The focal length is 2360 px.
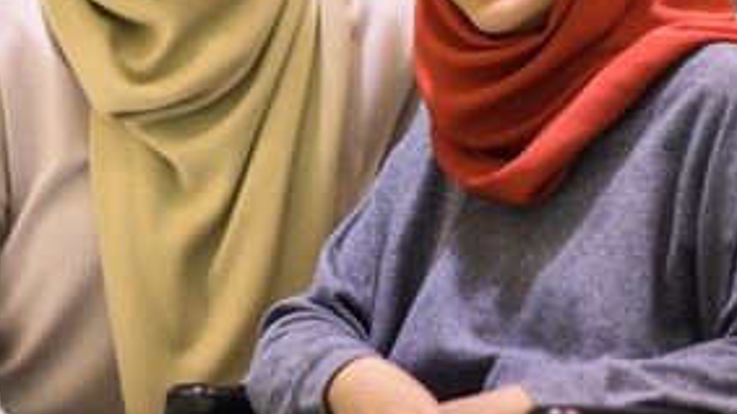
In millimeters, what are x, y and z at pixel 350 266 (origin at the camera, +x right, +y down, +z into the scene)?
(-16, 52, 2037)

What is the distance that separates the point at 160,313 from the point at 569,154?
1.71 ft

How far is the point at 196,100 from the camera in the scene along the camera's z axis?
223 centimetres

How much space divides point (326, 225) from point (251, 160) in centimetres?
10

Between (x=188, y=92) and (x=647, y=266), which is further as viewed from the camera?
(x=188, y=92)

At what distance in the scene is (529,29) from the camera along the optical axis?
1.94 metres

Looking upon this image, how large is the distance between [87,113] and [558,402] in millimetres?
740

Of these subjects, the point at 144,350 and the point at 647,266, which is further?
the point at 144,350

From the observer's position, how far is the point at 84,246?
2250 millimetres

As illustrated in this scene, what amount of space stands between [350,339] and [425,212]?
0.53ft

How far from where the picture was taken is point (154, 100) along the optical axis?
2189 mm

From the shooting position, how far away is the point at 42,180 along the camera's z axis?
7.34 feet

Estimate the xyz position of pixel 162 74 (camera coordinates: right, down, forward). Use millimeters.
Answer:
(-194, -125, 2217)

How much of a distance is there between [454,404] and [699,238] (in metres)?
0.23

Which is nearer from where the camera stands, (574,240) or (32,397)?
(574,240)

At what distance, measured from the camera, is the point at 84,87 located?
2.23 m

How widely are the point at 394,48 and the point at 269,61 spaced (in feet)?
0.50

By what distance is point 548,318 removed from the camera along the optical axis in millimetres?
1839

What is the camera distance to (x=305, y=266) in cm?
225

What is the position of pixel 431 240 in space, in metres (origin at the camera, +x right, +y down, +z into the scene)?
(0.05, 0.03, 2.01)

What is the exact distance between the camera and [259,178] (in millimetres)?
2196
